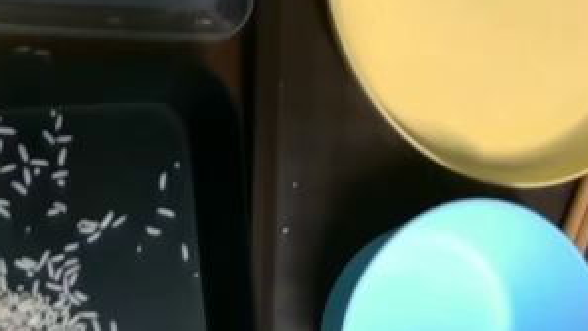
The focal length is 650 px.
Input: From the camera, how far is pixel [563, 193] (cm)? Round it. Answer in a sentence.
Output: Pixel [563, 193] lies at roughly 32 centimeters from the camera.
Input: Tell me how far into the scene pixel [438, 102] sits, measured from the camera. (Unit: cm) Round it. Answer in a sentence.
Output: Pixel [438, 102] sits 30 centimeters from the camera.
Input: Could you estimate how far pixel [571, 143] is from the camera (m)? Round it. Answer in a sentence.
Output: Relative to the camera, pixel [571, 143] sits at a depth of 0.32 meters.
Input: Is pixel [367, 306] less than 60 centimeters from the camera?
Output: yep
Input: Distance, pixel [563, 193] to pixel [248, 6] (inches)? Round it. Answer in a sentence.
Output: The distance from pixel [563, 193] to pixel [248, 6] is 7 inches.
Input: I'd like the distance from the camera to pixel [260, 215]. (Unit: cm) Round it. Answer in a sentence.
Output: The distance from the camera to pixel [260, 215] is 27 centimeters.
